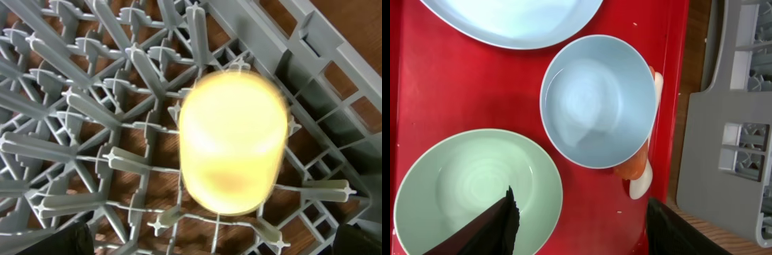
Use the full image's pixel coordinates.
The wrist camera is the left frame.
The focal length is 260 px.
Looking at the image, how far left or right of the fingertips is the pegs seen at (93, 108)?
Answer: 9.3cm left.
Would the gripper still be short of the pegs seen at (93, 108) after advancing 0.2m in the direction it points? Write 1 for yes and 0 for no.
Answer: 0
